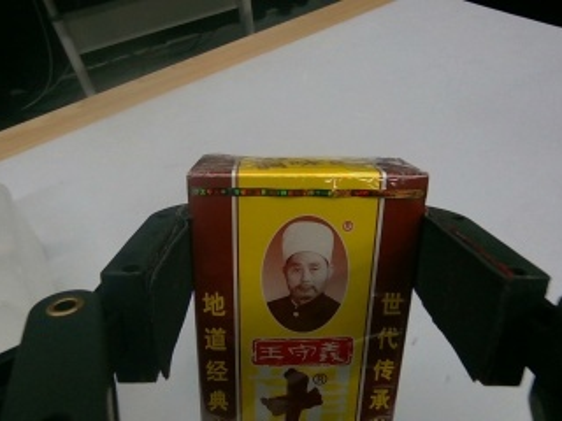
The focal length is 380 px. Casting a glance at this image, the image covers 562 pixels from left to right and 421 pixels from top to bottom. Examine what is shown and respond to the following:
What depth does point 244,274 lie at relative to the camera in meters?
0.093

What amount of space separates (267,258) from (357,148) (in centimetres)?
22.9

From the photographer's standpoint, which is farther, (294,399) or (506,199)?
(506,199)

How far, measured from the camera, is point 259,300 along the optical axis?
0.310 ft

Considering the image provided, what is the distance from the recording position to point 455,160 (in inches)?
11.32

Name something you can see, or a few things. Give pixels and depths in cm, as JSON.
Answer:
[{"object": "small box", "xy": [304, 290], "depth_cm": 9.4}]

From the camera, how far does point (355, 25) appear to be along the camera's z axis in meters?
0.457

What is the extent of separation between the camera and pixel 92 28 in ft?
4.242

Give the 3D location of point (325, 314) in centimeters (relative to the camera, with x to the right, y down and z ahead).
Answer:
(1.1, 2.6, 9.6)

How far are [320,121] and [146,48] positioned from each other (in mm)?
1662

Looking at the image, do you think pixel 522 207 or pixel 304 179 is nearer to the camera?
pixel 304 179

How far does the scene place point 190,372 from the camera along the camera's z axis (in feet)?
0.638

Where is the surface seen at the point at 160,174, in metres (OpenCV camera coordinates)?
(-0.095, -0.028, 0.296)

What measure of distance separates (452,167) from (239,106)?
0.622 ft

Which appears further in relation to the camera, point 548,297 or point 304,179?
point 548,297

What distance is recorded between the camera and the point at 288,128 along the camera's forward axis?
0.326m

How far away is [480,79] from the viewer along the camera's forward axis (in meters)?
0.359

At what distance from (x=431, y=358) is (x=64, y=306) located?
0.591ft
